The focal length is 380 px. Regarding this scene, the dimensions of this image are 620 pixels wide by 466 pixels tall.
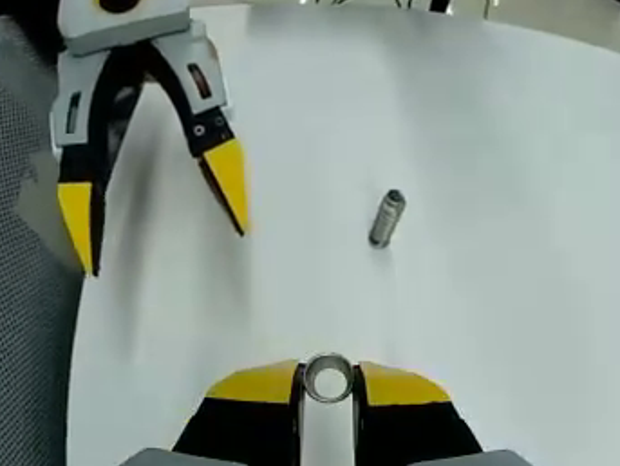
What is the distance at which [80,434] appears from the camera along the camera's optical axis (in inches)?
7.90

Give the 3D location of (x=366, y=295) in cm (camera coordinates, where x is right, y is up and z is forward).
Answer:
(3.9, -4.4, 26.5)

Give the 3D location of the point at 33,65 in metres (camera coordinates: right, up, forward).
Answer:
(-0.231, 0.131, 0.233)

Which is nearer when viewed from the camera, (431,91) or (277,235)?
(277,235)

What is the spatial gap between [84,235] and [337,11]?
45.3cm

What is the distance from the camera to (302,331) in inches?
9.86

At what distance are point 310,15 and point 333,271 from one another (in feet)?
1.211

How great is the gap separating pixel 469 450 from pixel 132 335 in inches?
9.33

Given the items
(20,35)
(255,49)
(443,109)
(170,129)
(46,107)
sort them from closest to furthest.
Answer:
1. (20,35)
2. (46,107)
3. (170,129)
4. (443,109)
5. (255,49)

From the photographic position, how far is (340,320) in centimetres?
25.5

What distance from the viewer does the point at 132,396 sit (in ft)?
0.719

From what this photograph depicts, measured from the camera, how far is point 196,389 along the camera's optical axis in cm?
22.6

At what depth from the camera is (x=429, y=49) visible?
0.427 metres

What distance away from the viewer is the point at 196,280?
0.868ft

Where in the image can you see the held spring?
(328,378)

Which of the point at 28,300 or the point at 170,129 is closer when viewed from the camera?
the point at 28,300

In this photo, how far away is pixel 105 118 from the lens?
194mm

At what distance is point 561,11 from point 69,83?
3532 millimetres
